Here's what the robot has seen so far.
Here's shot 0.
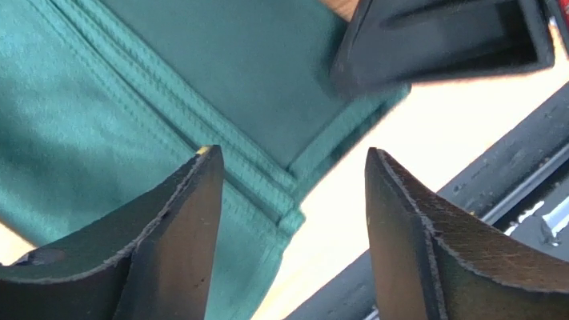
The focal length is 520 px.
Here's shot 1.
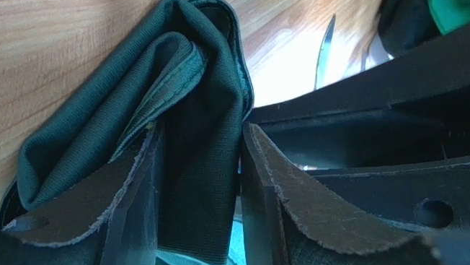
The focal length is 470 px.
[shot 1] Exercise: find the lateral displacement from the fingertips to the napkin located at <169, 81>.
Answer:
left 0.9 centimeters
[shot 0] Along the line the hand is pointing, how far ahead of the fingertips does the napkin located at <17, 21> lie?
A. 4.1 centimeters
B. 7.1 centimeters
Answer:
B
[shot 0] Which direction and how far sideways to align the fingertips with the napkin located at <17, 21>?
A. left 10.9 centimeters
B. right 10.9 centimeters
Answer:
A
